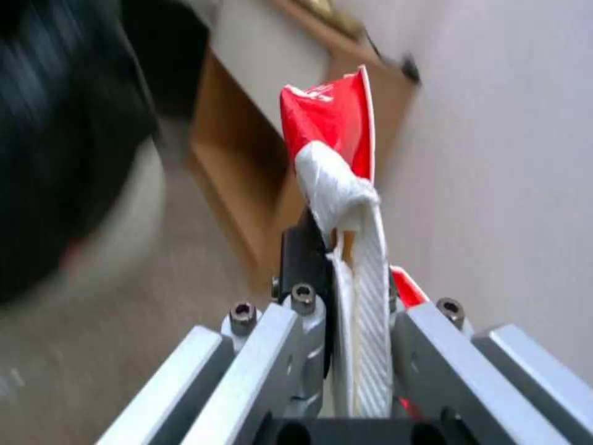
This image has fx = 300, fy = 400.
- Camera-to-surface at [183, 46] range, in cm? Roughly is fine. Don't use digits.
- Eighty-five centimetres
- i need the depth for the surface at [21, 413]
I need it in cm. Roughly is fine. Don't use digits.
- Thirty-nine centimetres
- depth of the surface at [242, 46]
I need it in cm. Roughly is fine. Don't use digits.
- Sixty-three centimetres
